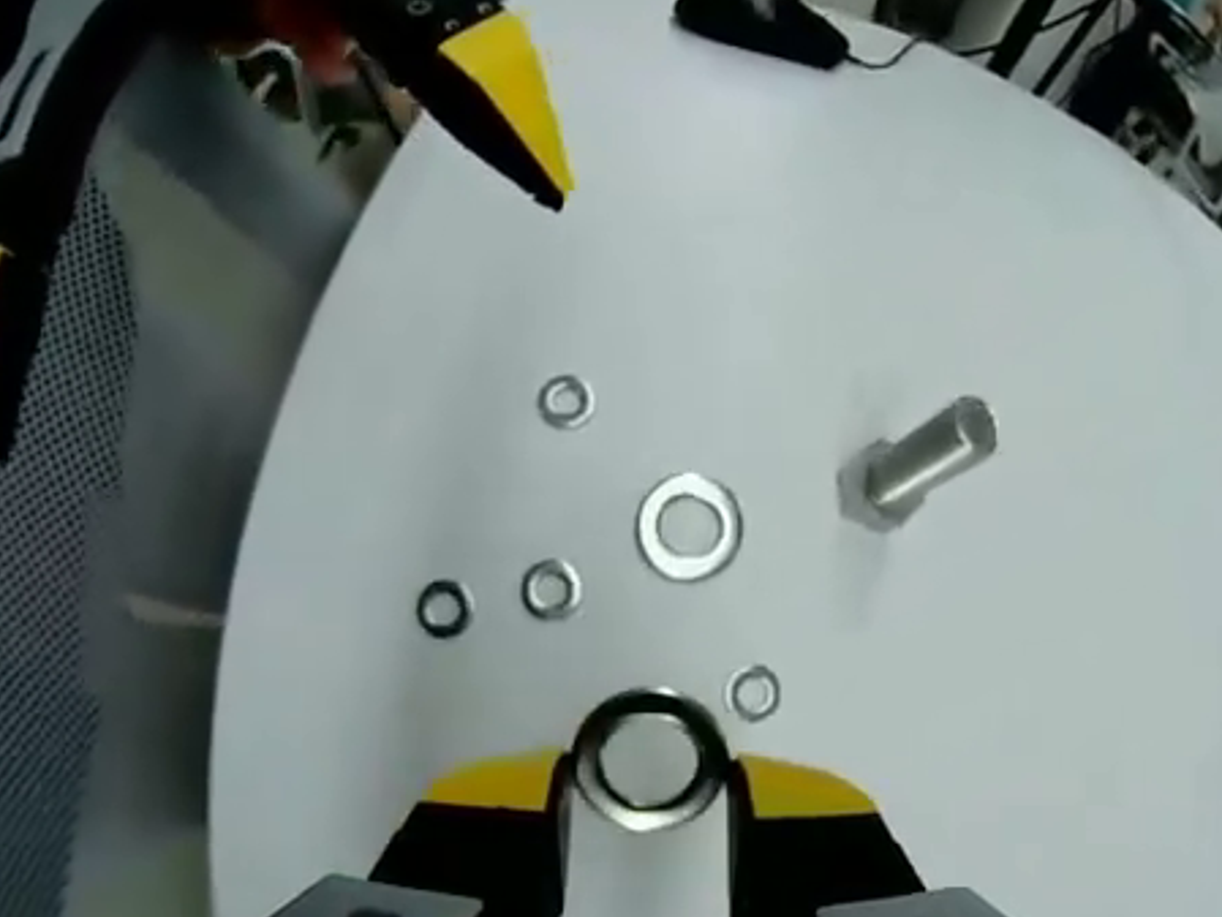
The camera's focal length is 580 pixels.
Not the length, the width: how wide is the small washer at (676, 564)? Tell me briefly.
The width of the small washer at (676, 564) is 1.4 in.
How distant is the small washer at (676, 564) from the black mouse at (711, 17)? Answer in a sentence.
The segment joining the black mouse at (711, 17) and the small washer at (676, 564) has a length of 12.9 in.
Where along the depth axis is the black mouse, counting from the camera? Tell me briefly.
The depth of the black mouse is 10.1 in.
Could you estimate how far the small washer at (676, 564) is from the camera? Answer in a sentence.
The photo places the small washer at (676, 564) at a depth of 7.6 in.
